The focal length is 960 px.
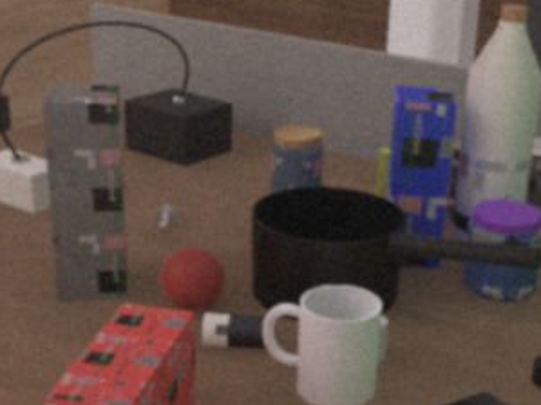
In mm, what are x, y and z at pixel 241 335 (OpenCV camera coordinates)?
(-28, 131, 952)

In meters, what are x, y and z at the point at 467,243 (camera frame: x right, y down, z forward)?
(0.199, 0.041, 0.954)

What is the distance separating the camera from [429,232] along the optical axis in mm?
1141

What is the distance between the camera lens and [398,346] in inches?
38.47

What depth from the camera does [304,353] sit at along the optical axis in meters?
0.866

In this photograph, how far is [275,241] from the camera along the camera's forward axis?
3.308 feet

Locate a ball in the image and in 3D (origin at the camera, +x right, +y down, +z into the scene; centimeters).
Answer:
(192,279), at (-7.8, 8.0, 100.7)

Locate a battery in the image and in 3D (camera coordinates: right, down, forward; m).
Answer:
(232, 331), at (-0.036, 0.127, 0.952)

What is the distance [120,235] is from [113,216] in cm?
2.3

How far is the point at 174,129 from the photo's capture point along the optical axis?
4.812ft

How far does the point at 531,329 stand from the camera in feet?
3.327

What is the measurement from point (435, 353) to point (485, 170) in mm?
266

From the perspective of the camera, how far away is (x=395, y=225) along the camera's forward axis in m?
1.092

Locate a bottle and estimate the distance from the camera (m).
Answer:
(498, 120), 1.100 m

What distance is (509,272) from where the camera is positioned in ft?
3.467

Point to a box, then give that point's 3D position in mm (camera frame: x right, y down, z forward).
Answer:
(85, 190), at (-184, -10, 1018)
